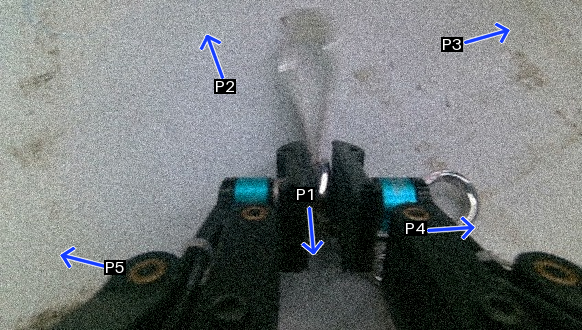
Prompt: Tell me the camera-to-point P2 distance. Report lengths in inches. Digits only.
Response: 5.9

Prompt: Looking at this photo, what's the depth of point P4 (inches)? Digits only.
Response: 4.2

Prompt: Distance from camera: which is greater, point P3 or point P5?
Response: point P3

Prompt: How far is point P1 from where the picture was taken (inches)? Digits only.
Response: 3.7

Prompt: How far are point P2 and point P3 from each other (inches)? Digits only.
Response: 5.9

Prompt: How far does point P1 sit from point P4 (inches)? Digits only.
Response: 2.3

